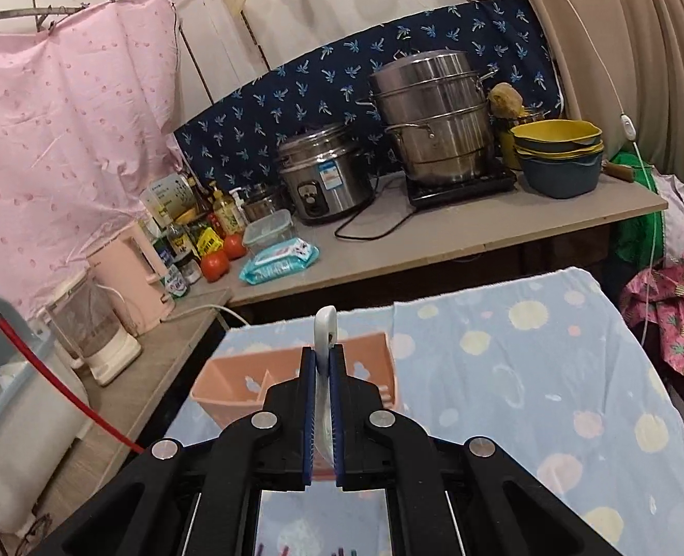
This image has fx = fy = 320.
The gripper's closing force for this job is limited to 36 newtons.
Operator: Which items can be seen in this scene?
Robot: The scene includes a rice cooker, a steamer pot, tomatoes, bottles, a pack of wipes, a blender, bowls, a plastic basket and a gripper.
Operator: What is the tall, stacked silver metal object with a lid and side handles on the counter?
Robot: It is a multi-tiered metal steamer pot.
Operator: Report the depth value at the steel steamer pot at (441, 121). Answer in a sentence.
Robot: The steel steamer pot at (441, 121) is at a depth of 63.8 cm.
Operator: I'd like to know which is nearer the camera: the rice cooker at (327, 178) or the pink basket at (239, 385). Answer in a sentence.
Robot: The rice cooker at (327, 178) and the pink basket at (239, 385) differ in depth, and the closer of them is the pink basket.
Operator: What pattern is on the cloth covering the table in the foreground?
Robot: Scattered round dots
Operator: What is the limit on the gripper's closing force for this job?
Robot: 36 newtons
